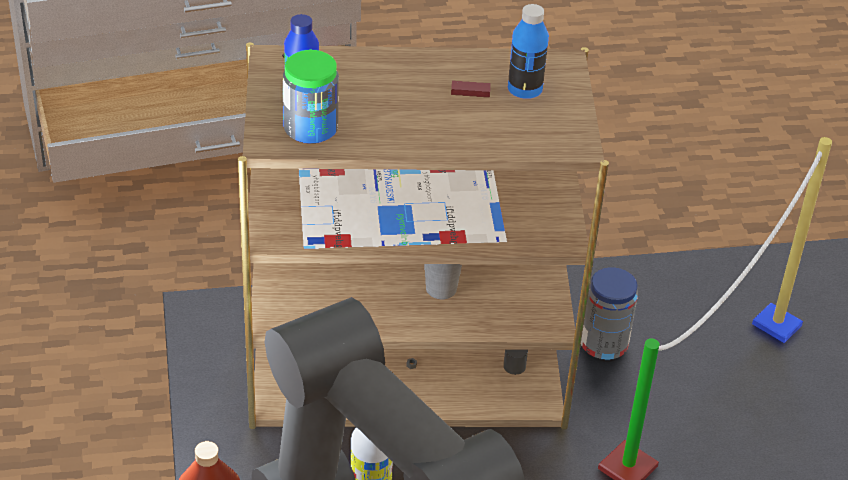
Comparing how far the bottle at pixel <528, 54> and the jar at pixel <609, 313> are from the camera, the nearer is the bottle.
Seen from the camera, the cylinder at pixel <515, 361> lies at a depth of 9 feet.
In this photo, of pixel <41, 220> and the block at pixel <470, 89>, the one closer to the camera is the block at pixel <470, 89>.
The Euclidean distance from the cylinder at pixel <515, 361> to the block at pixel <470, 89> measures 2 feet.
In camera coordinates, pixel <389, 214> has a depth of 8 feet.
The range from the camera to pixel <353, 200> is 8 feet.
